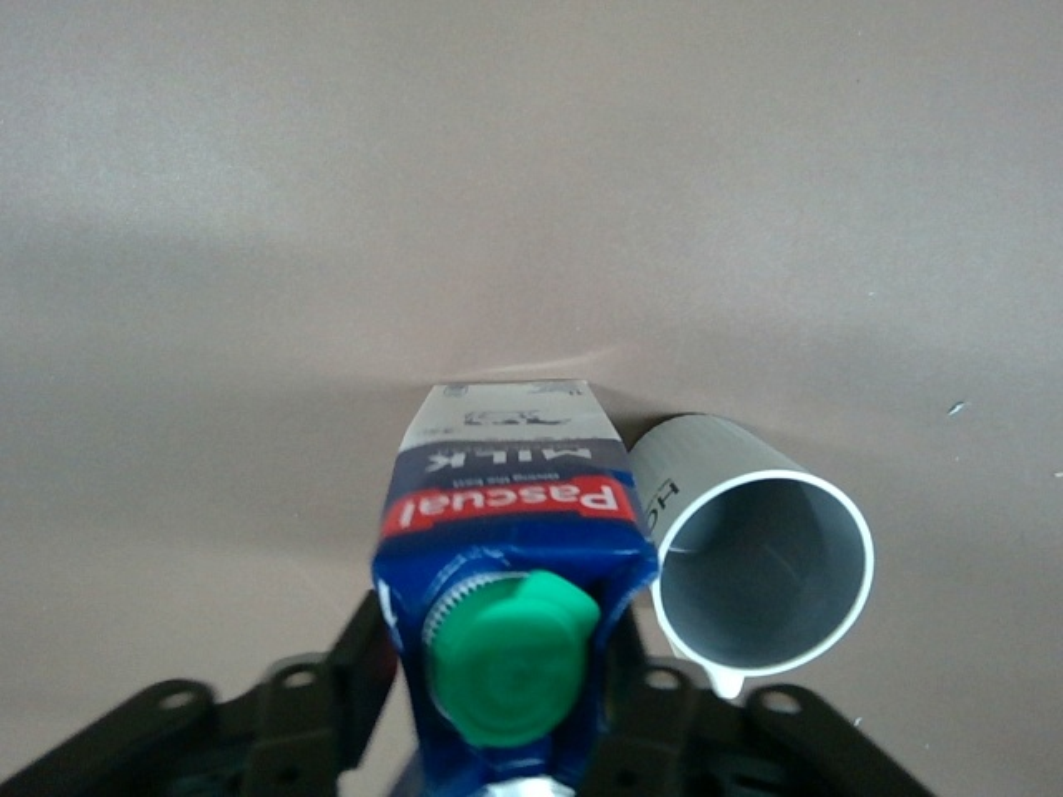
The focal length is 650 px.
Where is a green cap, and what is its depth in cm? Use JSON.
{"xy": [507, 648], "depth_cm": 12.8}
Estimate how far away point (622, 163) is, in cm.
29.0
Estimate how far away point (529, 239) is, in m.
0.30
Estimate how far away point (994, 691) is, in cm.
36.0
